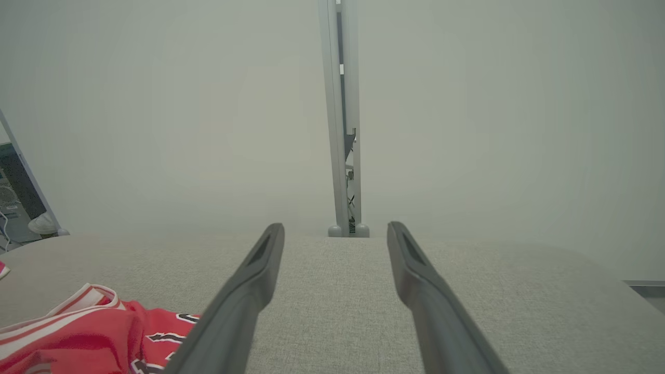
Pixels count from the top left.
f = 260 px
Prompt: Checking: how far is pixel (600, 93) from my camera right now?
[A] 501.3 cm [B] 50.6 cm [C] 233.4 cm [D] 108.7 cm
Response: [B]

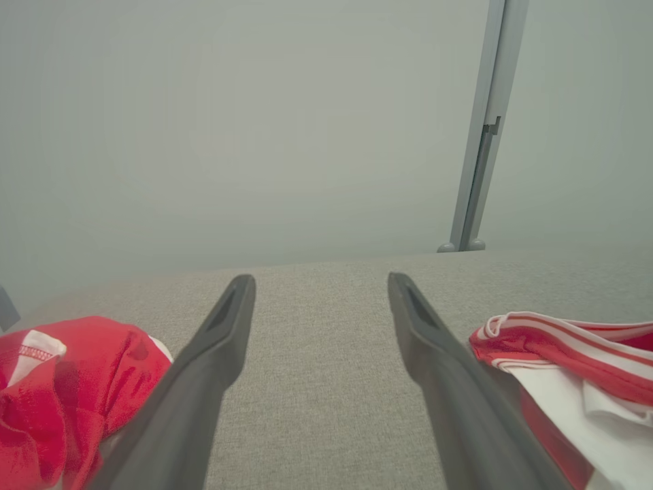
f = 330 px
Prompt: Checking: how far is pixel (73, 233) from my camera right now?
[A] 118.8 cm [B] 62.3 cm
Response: [B]

